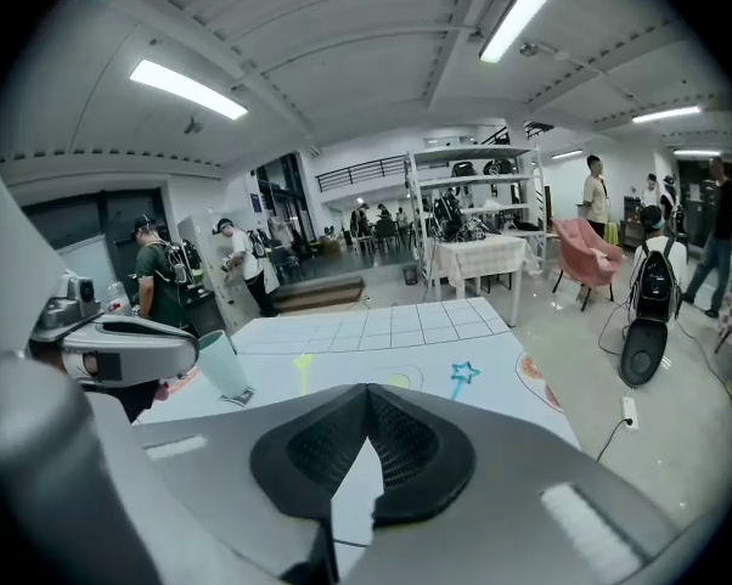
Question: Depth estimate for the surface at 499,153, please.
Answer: 189.6 cm

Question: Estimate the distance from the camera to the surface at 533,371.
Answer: 20.2 cm

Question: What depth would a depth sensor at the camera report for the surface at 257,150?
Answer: 239.3 cm

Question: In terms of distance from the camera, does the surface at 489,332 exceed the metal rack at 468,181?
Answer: no

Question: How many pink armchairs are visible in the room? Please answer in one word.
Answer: One

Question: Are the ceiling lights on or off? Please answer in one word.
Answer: On

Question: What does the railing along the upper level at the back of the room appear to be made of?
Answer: The railing appears to be made of dark metal.

